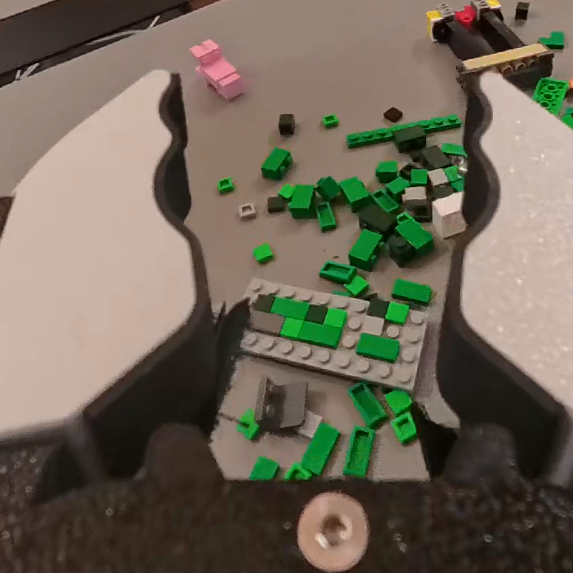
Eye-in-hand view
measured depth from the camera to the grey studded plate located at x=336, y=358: 0.25 meters
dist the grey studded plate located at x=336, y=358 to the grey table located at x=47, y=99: 0.29 meters
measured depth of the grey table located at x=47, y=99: 0.40 meters
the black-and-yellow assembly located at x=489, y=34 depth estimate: 0.34 meters
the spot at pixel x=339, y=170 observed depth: 0.31 meters
